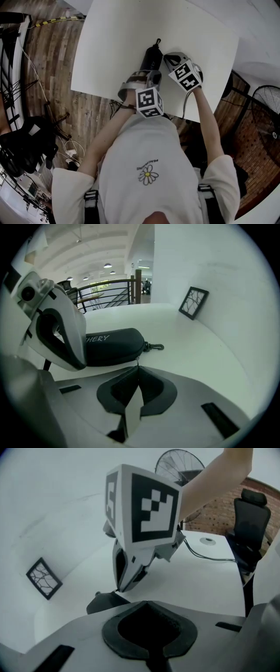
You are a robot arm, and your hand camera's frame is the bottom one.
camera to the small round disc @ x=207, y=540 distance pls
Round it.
25 centimeters
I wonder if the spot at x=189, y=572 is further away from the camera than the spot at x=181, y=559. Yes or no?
no
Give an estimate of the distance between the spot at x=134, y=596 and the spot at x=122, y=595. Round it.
3 centimeters
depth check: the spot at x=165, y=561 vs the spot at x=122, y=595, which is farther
the spot at x=165, y=561
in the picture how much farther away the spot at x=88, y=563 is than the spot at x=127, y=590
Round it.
18 centimeters
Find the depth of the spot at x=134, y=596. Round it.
16 centimeters
